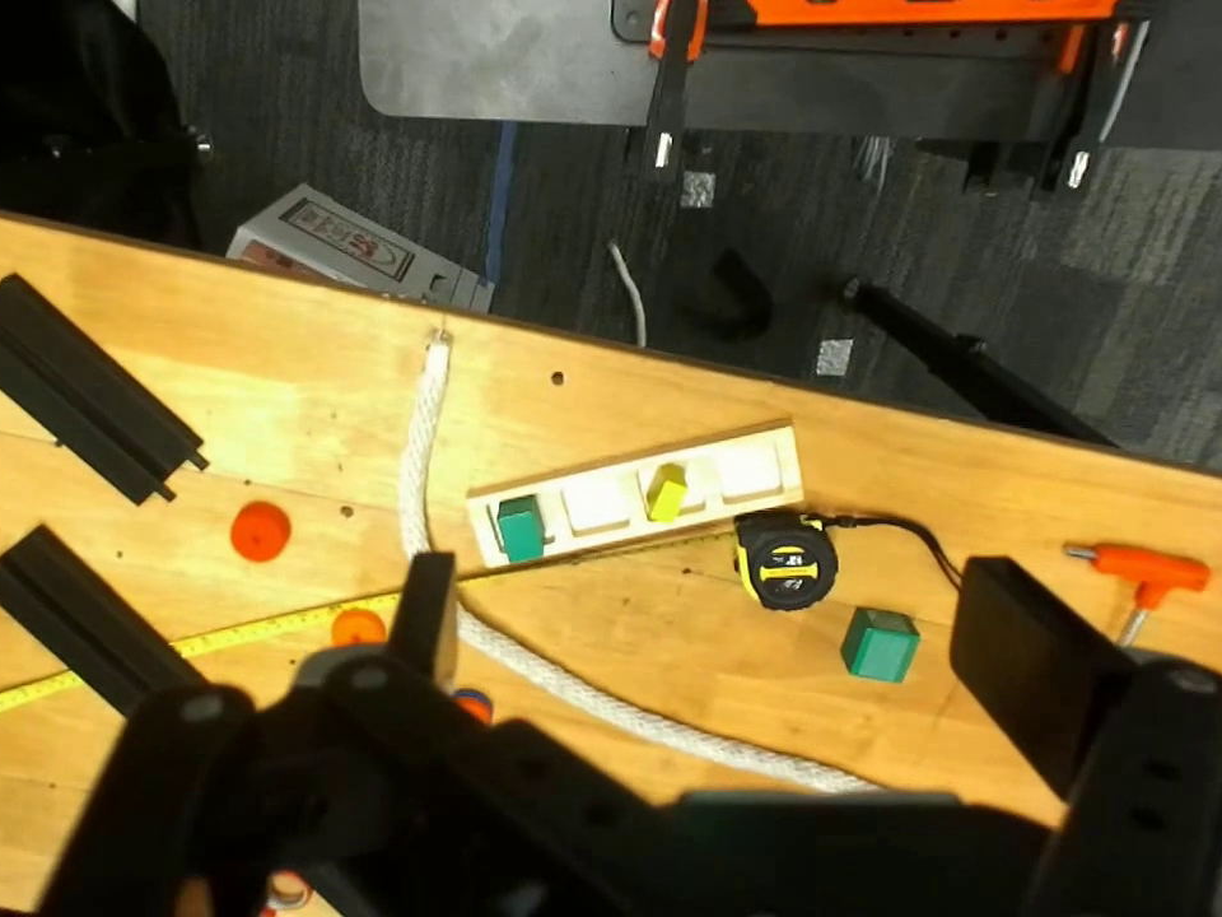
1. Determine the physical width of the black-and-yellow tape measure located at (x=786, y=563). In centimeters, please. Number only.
6.2
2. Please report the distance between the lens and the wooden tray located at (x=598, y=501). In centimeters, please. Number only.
61.5
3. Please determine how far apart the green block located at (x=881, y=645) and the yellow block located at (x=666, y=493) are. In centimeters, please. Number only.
18.0
